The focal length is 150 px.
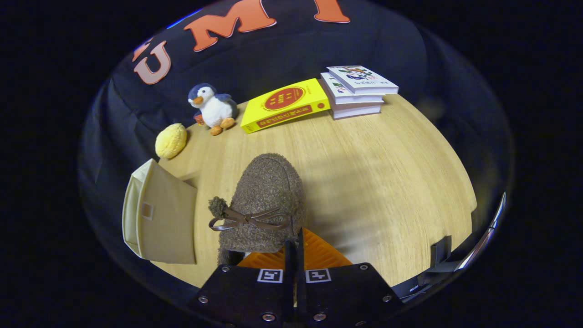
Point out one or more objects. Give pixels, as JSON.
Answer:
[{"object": "box", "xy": [166, 223]}]

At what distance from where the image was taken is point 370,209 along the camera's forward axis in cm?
25.0

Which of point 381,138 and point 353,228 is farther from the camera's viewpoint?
point 381,138

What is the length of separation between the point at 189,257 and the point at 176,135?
51.6 centimetres

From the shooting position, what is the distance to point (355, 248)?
21.8 centimetres

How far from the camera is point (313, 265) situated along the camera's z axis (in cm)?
8.0

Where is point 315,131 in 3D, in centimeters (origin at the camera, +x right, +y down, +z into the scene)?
(5.3, -12.0, 38.6)

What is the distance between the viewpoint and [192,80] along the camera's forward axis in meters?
0.47

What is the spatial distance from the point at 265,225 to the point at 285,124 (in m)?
0.38

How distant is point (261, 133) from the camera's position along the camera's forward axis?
431mm

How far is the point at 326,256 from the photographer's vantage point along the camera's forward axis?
9.0cm

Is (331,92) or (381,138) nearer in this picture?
(381,138)

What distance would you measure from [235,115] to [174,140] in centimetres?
28.6

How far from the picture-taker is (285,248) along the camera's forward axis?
10.0 cm

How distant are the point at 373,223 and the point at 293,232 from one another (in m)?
0.19

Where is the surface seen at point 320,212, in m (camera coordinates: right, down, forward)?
(0.046, 0.091, 0.273)

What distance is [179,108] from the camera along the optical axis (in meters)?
0.62

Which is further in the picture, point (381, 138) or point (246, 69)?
point (246, 69)
